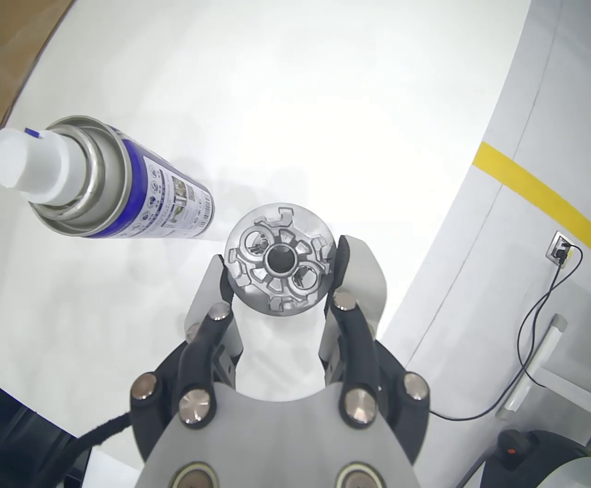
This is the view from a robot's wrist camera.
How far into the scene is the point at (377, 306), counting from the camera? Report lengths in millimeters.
Maybe 90 mm.

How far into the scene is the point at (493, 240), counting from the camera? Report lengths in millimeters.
Maybe 756 mm.

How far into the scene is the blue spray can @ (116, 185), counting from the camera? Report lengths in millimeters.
Maybe 73 mm.

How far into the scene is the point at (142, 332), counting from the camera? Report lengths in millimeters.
Maybe 172 mm.

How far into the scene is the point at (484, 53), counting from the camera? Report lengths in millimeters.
Maybe 153 mm.

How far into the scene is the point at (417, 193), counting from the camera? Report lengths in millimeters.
Maybe 160 mm.

